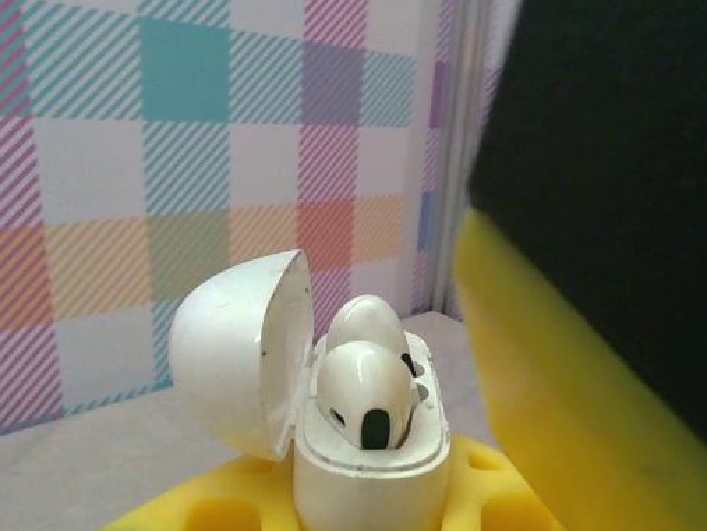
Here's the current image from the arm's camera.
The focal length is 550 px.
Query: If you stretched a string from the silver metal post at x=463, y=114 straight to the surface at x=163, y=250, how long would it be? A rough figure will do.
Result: roughly 44 centimeters
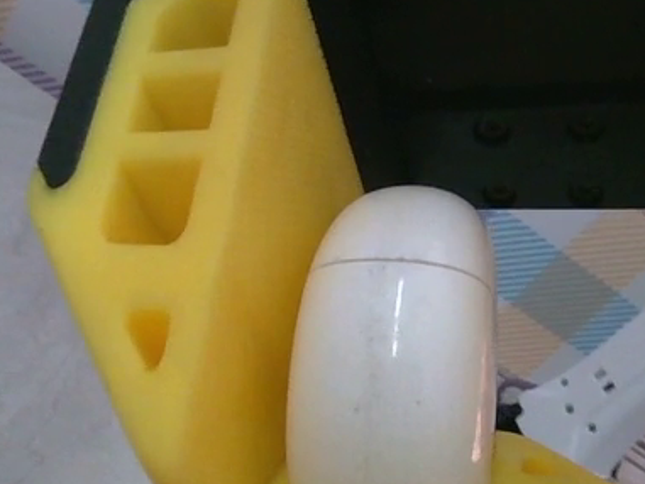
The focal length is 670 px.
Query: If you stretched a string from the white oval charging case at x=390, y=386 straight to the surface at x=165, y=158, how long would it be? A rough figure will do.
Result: roughly 3 centimeters
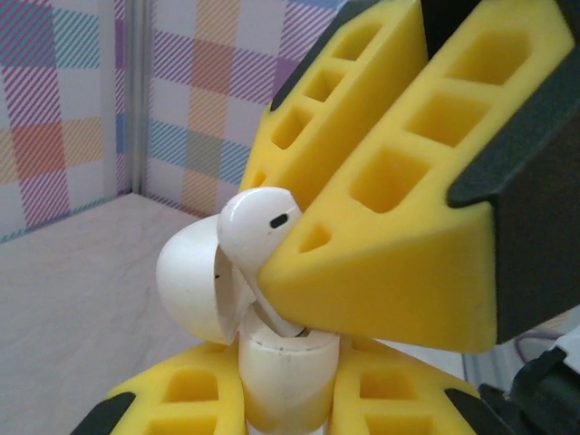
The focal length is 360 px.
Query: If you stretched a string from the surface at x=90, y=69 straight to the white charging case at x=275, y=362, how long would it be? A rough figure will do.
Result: roughly 74 centimeters
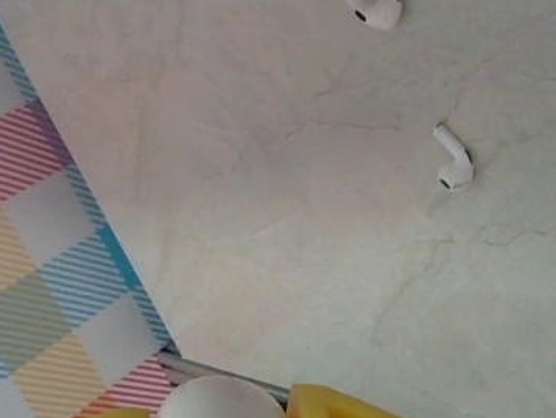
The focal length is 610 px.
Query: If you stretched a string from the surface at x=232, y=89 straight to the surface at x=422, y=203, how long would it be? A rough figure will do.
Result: roughly 14 centimeters
